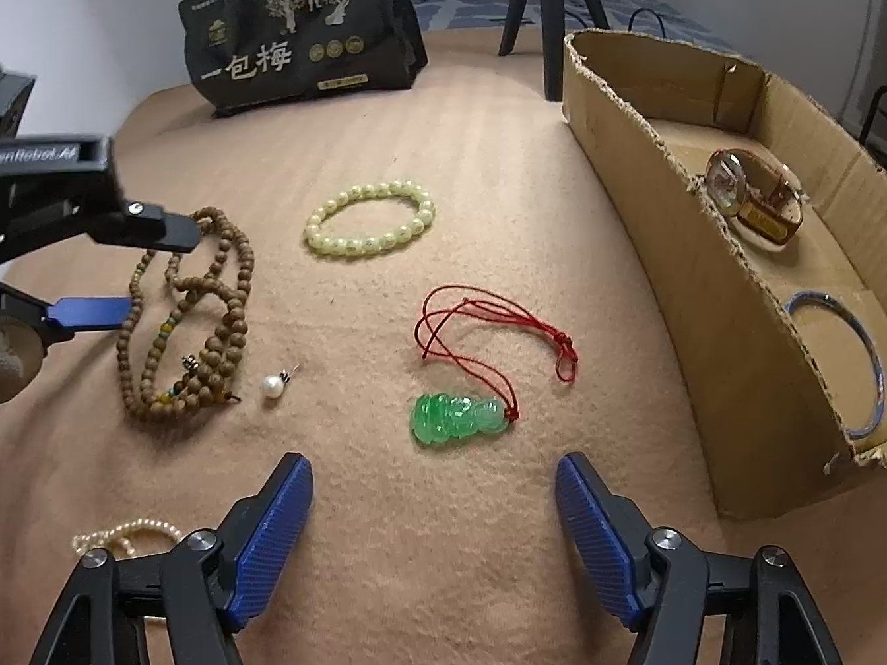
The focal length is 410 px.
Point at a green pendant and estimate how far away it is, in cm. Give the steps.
Pixel: (458, 417)
Opposite edges: (409, 421), (505, 414)
Span in pixels = √((505 − 409)² + (421 − 414)²) = 96 px
Actual span ≈ 3.1 cm
Distance = focal length × actual span / span in pixels = 410 × 3.1 / 96 = 13.2 cm
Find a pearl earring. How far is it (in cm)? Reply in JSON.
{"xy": [275, 384], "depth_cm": 14.0}
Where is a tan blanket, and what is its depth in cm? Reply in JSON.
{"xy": [443, 605], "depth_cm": 10.0}
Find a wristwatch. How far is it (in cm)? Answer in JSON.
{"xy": [752, 201], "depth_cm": 13.8}
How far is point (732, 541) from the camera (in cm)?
9.3
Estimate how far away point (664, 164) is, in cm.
10.0
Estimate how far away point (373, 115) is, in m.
0.263
